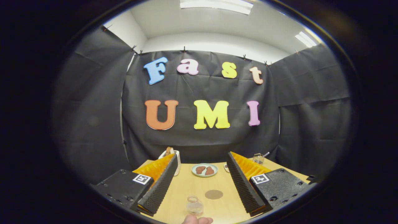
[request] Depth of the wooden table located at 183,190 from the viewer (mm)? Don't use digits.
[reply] four hundred twenty-two millimetres
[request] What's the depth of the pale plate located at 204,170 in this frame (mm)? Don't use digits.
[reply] six hundred sixty-two millimetres
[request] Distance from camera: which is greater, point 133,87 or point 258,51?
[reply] point 258,51
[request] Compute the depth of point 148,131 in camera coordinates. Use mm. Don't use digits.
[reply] eight hundred twenty-three millimetres
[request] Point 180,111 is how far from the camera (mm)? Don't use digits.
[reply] eight hundred eighty-five millimetres
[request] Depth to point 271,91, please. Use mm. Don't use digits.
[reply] one thousand fifty-four millimetres
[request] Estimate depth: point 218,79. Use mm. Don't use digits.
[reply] nine hundred fifty-four millimetres
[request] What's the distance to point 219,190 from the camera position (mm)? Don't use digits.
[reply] four hundred twenty-one millimetres
